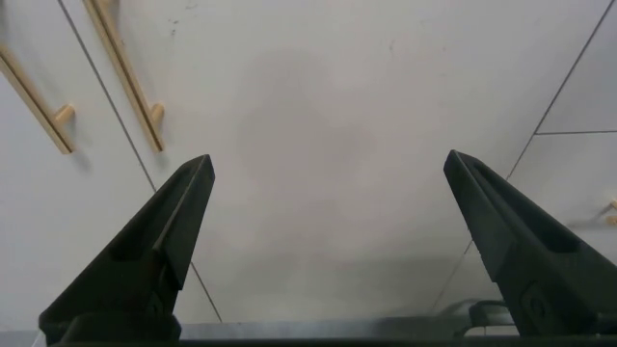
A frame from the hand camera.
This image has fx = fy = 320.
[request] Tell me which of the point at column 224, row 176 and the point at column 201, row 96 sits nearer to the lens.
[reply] point at column 201, row 96
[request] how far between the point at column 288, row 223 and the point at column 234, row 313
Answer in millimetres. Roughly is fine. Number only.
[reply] 330
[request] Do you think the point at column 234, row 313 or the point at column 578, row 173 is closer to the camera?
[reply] point at column 578, row 173
